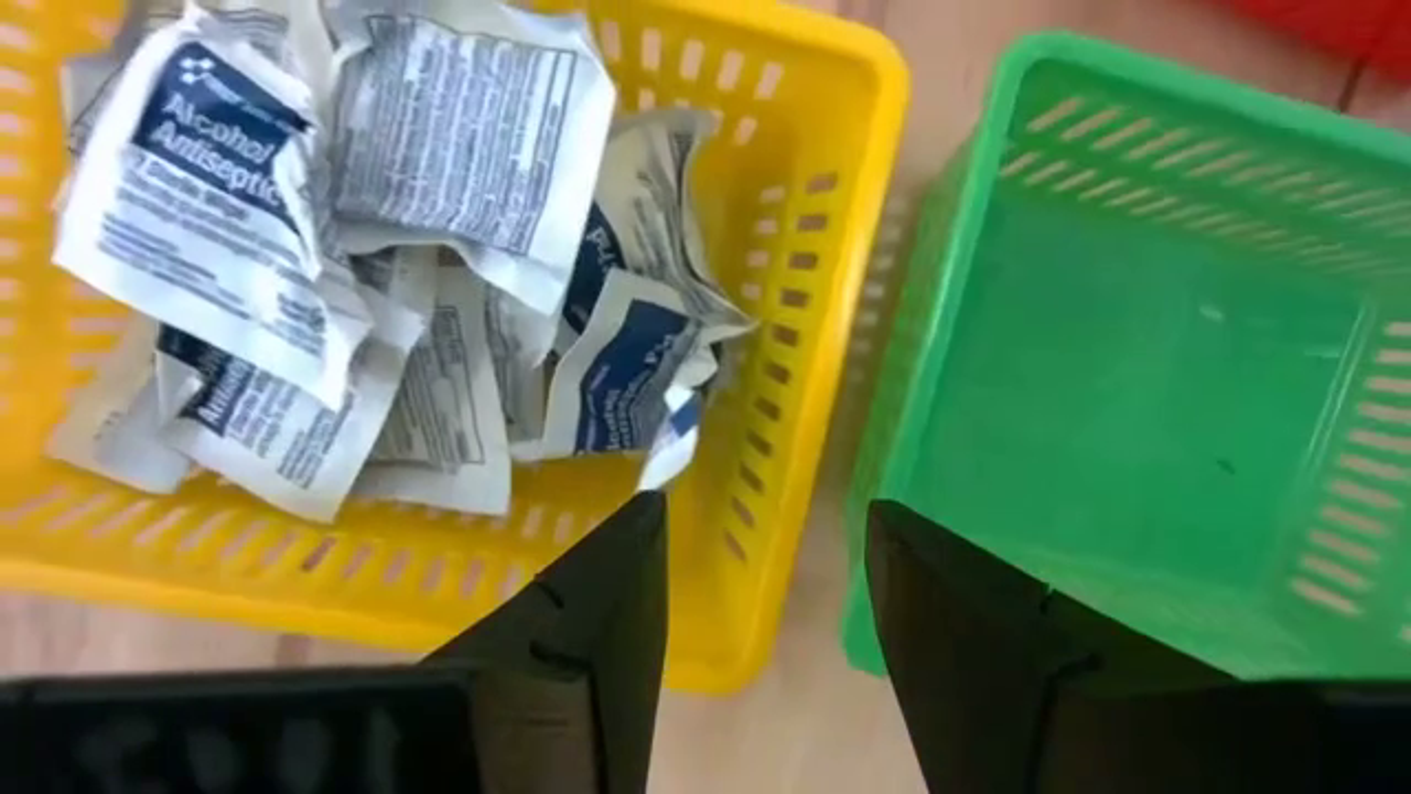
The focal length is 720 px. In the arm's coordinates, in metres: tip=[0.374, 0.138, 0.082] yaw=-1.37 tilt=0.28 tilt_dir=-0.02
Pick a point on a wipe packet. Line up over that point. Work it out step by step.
Wipe packet: at (192, 188)
Spot straight below the gripper: (759, 498)
Offset right in the image ≈ -0.089 m
Offset up in the image ≈ 0.053 m
Image right, in the arm's axes = (cos(yaw), sin(yaw)) = (cos(-1.37), sin(-1.37)) = (0.199, -0.980)
Image up, in the arm's axes = (-sin(yaw), cos(yaw)) = (0.980, 0.199)
Move = offset right · image right + offset up · image up = -0.089 · (0.199, -0.980) + 0.053 · (0.980, 0.199) = (0.034, 0.098) m
Goal = tip + move = (0.374, 0.138) + (0.034, 0.098) = (0.408, 0.236) m
Distance to move = √(0.034² + 0.098²) = 0.104 m
Lined up to begin with (within 0.02 m)? 0.104 ≥ 0.02, so no
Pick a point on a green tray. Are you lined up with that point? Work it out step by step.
Green tray: at (1138, 420)
Spot straight below the gripper: (759, 498)
Offset right in the image ≈ 0.113 m
Offset up in the image ≈ 0.008 m
Image right, in the arm's axes = (cos(yaw), sin(yaw)) = (cos(-1.37), sin(-1.37)) = (0.199, -0.980)
Image up, in the arm's axes = (-sin(yaw), cos(yaw)) = (0.980, 0.199)
Move = offset right · image right + offset up · image up = 0.113 · (0.199, -0.980) + 0.008 · (0.980, 0.199) = (0.030, -0.109) m
Goal = tip + move = (0.374, 0.138) + (0.030, -0.109) = (0.404, 0.029) m
Distance to move = √(0.030² + (-0.109)²) = 0.113 m
Lined up (within 0.02 m)? 0.113 ≥ 0.02, so no
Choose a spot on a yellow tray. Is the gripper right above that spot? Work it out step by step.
Yellow tray: at (389, 576)
Spot straight below the gripper: (759, 498)
Offset right in the image ≈ -0.070 m
Offset up in the image ≈ -0.015 m
Image right, in the arm's axes = (cos(yaw), sin(yaw)) = (cos(-1.37), sin(-1.37)) = (0.199, -0.980)
Image up, in the arm's axes = (-sin(yaw), cos(yaw)) = (0.980, 0.199)
Move = offset right · image right + offset up · image up = -0.070 · (0.199, -0.980) + (-0.015) · (0.980, 0.199) = (-0.029, 0.066) m
Goal = tip + move = (0.374, 0.138) + (-0.029, 0.066) = (0.345, 0.204) m
Distance to move = √((-0.029)² + 0.066²) = 0.072 m
Lined up (within 0.02 m)? 0.072 ≥ 0.02, so no
